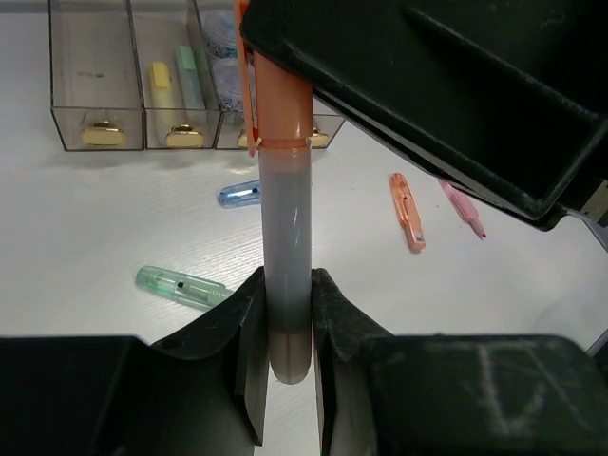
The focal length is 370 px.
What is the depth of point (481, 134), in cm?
8.3
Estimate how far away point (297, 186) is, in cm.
9.8
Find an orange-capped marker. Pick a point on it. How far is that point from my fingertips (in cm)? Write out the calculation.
Where the fingertips would meet: at (292, 274), depth ~ 14.9 cm
Orange-capped marker: at (400, 189), depth ~ 52.1 cm
Forward = object depth - fingertip depth = 52.1 - 14.9 = 37.2 cm
Right of the fingertips ~ 13.7 cm
Down from the fingertips ~ -7.8 cm
Straight-line distance = sqrt(forward**2 + right**2 + down**2) = sqrt(37.2**2 + 13.7**2 + (-7.8)**2) = 40.4 cm
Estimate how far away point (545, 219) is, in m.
0.10
